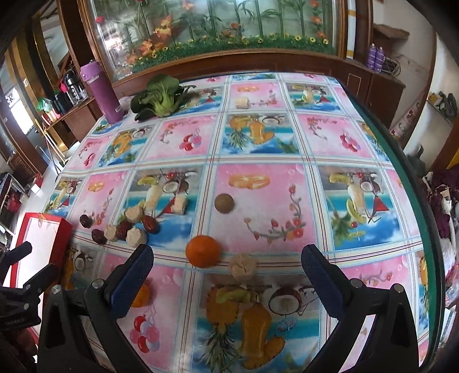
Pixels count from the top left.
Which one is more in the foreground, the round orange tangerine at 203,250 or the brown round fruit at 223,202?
round orange tangerine

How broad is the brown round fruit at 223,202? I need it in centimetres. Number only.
2.3

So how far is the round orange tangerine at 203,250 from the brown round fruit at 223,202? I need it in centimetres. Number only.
6.1

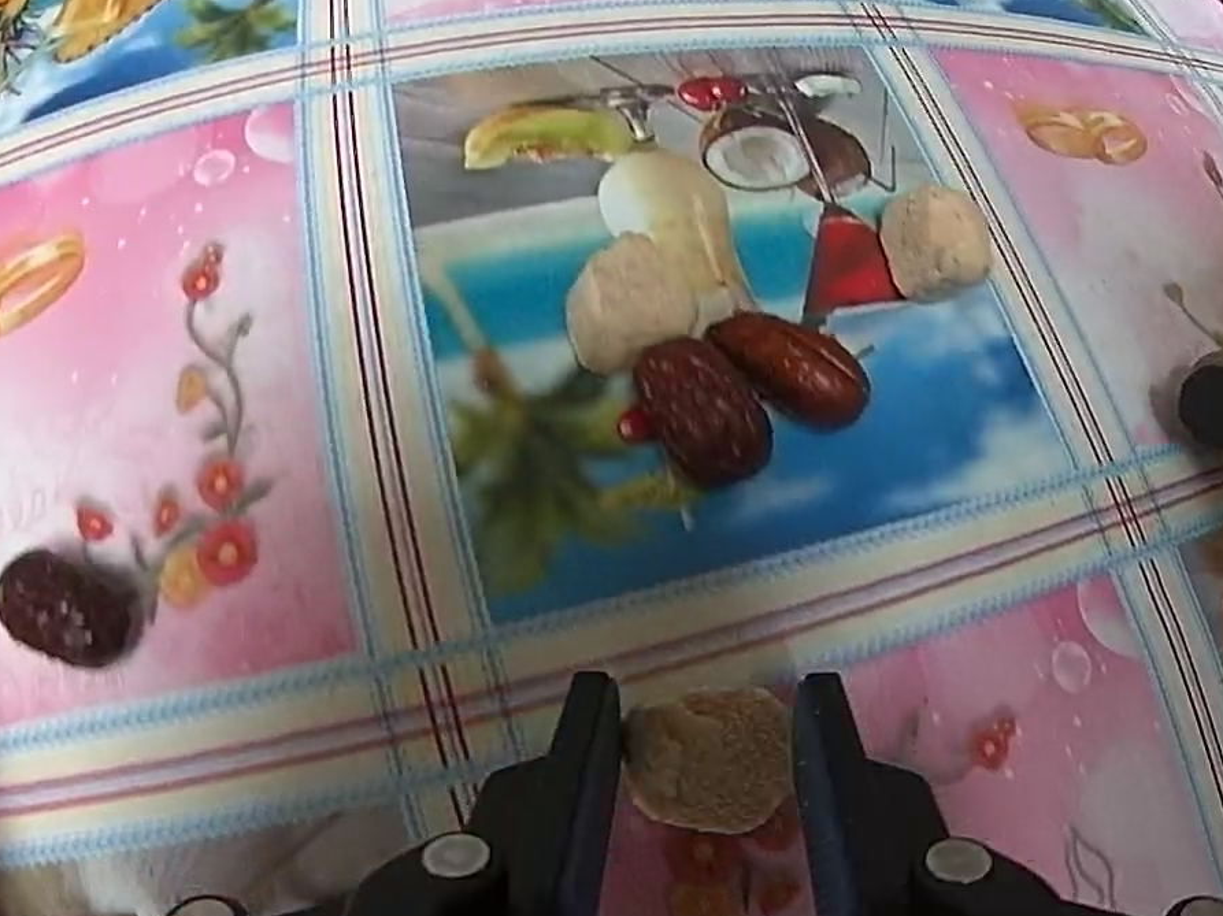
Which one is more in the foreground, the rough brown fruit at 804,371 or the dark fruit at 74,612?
dark fruit

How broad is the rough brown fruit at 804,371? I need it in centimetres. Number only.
1.5

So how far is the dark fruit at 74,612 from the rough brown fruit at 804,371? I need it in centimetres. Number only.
13.3

